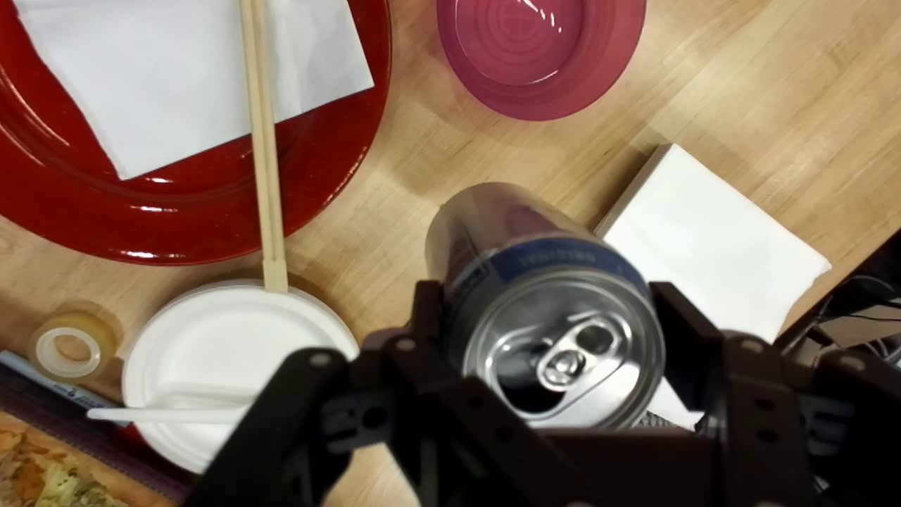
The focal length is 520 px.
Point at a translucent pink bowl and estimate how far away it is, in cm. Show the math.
Pixel: (539, 51)
Endpoints: (449, 60), (628, 60)
Size in the image = 628 − 449 = 179 px
True size ≈ 10.4 cm
Distance = focal length × true size / size in the image = 520 × 10.4 / 179 = 30.2 cm
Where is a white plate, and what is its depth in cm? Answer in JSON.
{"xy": [217, 340], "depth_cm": 34.1}
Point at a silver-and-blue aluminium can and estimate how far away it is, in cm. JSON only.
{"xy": [549, 326], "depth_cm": 13.8}
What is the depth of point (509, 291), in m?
0.134
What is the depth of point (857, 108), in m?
0.385
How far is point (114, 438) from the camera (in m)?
0.340
